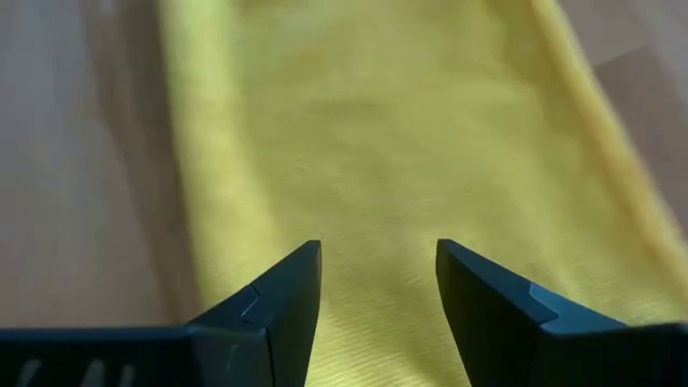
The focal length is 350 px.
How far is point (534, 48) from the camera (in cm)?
17.8
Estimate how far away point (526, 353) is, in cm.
6.1
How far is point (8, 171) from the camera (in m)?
0.171
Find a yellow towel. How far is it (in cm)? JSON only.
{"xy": [398, 124], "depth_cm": 17.0}
